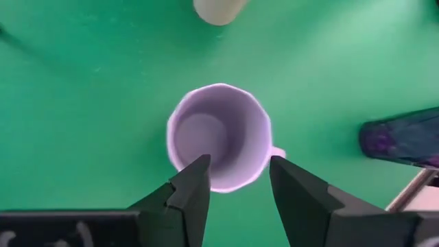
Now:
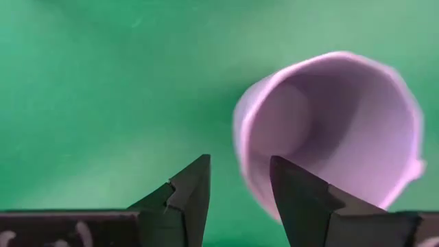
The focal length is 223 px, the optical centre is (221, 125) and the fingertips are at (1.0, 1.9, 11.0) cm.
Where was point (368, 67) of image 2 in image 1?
[237, 91]
